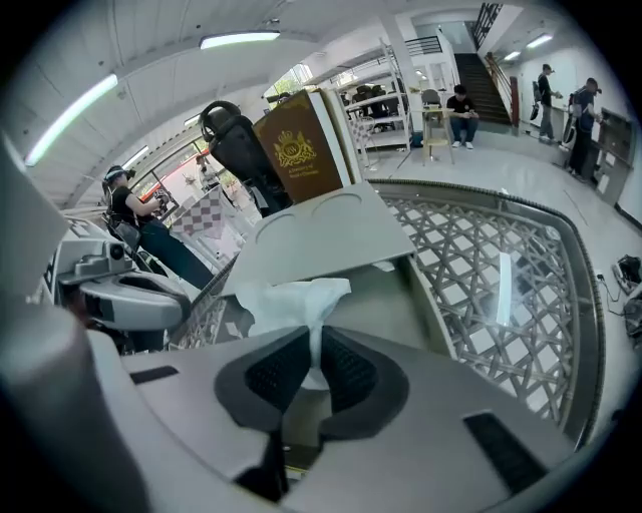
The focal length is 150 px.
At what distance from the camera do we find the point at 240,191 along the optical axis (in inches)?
175.35

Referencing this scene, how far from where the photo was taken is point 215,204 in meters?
1.195

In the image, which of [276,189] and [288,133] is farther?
[276,189]

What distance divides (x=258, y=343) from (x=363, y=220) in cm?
16.2

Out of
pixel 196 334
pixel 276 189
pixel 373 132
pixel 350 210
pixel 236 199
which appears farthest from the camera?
pixel 236 199

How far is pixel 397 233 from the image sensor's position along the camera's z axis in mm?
144

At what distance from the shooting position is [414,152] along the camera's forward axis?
1.990 metres

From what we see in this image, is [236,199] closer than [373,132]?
No

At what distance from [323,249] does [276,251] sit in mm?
71

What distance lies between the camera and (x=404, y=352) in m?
0.064

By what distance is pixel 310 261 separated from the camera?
0.165 m

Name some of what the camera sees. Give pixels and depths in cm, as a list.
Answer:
- tissue (294, 298): 11.4 cm

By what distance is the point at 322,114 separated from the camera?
7.18 inches

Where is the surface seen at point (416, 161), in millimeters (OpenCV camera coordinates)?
(1379, -1302, 1729)

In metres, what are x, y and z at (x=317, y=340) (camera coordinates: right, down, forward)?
(-0.001, 0.061, 0.098)

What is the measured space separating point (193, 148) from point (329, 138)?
6.193 m

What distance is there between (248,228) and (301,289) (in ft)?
7.366

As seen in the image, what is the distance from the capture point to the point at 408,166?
5.559 feet
